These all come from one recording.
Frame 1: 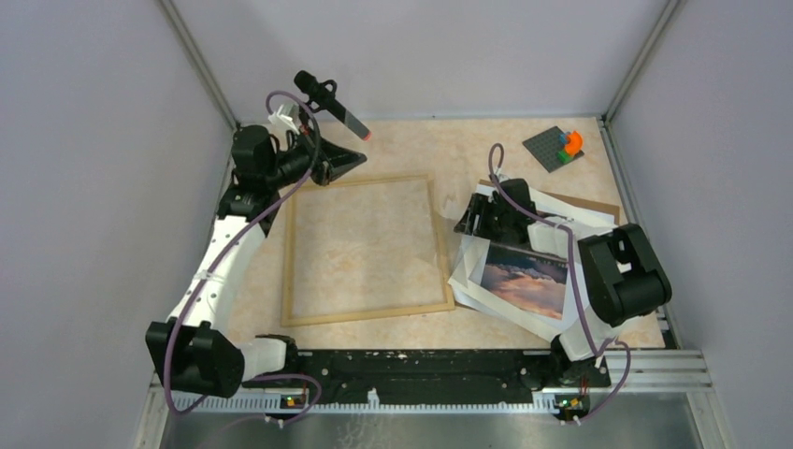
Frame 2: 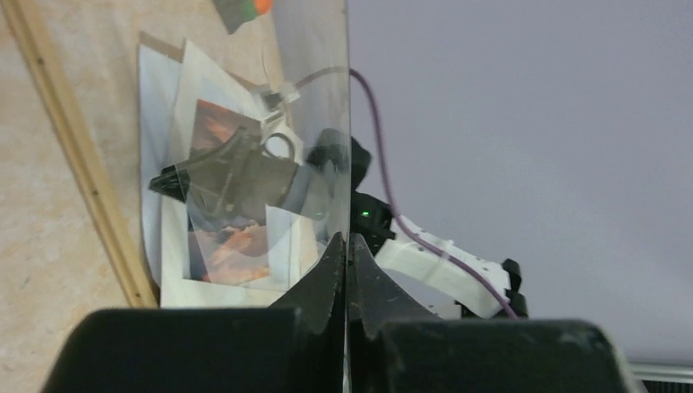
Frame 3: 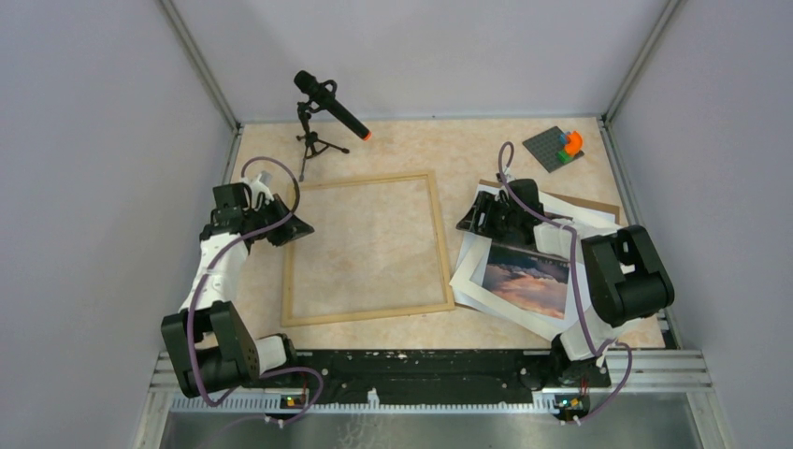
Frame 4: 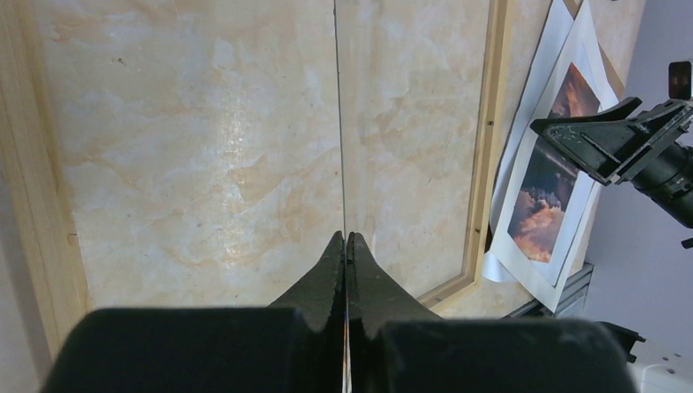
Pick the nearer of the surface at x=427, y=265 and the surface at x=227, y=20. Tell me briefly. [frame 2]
Should be the surface at x=427, y=265.

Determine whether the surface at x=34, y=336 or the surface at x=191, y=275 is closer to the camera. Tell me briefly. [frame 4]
It's the surface at x=34, y=336.

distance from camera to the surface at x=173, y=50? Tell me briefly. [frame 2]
It's roughly 20.9 in from the lens.

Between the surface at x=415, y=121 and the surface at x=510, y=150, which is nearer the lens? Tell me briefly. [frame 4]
Closer: the surface at x=415, y=121

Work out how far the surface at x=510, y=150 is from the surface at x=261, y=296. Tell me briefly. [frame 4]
roughly 13.8 in

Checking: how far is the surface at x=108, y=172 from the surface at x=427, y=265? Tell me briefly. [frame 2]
Straight line: 15.4 in.

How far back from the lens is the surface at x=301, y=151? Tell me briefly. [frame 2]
The depth is 18.1 in.

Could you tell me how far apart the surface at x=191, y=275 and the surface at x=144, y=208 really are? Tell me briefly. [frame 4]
Straight line: 2.1 in.

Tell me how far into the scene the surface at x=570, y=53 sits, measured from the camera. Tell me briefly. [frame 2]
I'd estimate 28.0 in.

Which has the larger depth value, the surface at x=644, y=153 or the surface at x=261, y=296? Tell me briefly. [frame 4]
That's the surface at x=644, y=153.

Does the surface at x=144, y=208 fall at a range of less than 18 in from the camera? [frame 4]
yes

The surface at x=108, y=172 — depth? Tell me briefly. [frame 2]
The camera is 16.8 in from the surface at x=108, y=172.

